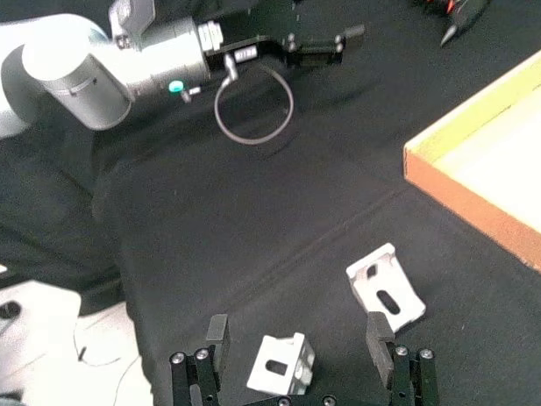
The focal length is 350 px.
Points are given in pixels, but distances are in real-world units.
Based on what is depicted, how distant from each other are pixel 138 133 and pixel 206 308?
0.30 metres

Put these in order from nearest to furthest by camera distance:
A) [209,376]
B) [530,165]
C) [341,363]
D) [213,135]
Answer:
1. [209,376]
2. [341,363]
3. [530,165]
4. [213,135]

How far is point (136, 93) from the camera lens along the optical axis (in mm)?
329

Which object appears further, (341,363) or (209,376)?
(341,363)

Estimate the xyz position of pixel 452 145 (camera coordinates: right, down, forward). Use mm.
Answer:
(168, -53, 315)

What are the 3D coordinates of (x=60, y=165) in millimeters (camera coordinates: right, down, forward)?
(-543, -98, 891)

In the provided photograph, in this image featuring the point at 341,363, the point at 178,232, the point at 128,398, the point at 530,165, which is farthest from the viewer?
the point at 128,398

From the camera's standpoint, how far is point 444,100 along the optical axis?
0.36 meters

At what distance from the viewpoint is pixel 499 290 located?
0.772ft

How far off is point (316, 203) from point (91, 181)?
824 mm

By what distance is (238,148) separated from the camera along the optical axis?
0.41 metres

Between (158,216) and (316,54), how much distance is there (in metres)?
0.23

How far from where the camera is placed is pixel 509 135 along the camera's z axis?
31.1cm

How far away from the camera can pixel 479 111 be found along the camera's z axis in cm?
30.8

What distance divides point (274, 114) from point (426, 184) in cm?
20.9

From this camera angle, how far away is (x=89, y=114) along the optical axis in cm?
33.5

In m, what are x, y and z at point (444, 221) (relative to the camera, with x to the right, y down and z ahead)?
(0.141, 0.015, 0.278)

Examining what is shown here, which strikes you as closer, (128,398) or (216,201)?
(216,201)

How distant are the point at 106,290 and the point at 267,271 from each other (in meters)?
1.11

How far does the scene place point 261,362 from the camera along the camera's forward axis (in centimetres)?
24.2

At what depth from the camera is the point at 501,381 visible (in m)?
0.20

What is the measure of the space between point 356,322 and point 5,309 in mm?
1517
